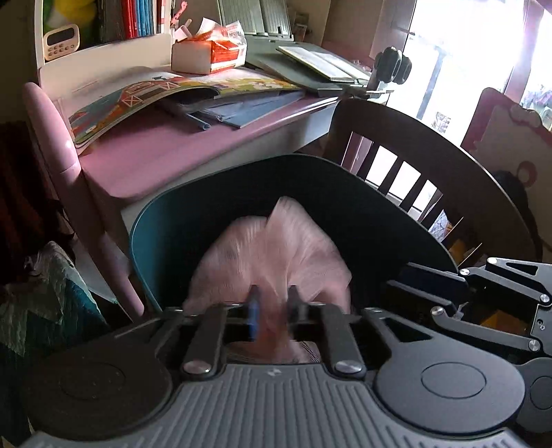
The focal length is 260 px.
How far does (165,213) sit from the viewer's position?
0.186 m

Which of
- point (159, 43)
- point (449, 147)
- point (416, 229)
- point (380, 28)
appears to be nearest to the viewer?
point (416, 229)

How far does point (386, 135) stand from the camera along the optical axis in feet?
1.294

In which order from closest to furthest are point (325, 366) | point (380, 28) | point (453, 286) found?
point (325, 366), point (453, 286), point (380, 28)

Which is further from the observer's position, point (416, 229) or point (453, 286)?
point (416, 229)

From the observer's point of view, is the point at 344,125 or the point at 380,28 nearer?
the point at 344,125

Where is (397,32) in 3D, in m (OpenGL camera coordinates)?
(0.559, 0.883, -0.805)

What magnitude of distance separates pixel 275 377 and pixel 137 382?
34 millimetres

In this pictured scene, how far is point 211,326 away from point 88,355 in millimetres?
41

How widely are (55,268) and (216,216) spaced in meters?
0.549

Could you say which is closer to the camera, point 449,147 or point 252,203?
point 252,203

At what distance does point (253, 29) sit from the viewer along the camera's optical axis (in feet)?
2.023

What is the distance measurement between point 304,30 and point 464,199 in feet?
3.126

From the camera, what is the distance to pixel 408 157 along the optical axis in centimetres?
37.7

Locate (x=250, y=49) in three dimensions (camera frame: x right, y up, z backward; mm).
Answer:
(-53, 423, -500)

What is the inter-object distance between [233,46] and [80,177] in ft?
1.151

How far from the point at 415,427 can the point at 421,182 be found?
0.429 meters

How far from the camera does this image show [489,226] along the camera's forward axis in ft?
0.884

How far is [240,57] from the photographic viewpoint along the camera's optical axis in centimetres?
41.2

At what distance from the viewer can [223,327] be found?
79 millimetres

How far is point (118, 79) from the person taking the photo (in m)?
0.322

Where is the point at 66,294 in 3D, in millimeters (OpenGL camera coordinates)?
(-465, -145, -432)

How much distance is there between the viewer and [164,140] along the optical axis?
0.801 ft
